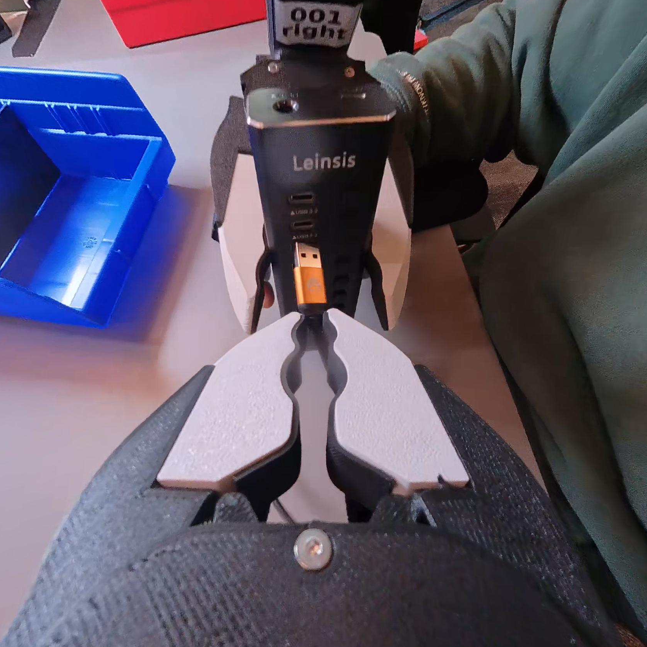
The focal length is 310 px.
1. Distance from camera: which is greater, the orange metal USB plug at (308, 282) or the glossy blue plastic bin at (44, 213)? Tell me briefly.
That would be the glossy blue plastic bin.
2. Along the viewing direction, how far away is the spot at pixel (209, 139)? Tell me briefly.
That's 15.6 inches.
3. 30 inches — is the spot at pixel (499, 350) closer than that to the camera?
yep
